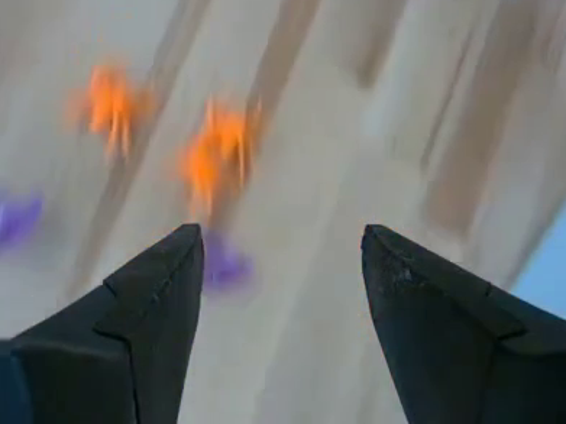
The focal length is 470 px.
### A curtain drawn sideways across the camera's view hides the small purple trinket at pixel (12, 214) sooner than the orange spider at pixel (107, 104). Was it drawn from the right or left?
left

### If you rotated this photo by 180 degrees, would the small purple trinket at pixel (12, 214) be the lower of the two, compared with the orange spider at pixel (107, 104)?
no

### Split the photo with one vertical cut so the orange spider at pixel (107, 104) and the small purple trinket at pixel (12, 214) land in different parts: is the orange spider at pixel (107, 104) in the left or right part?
right

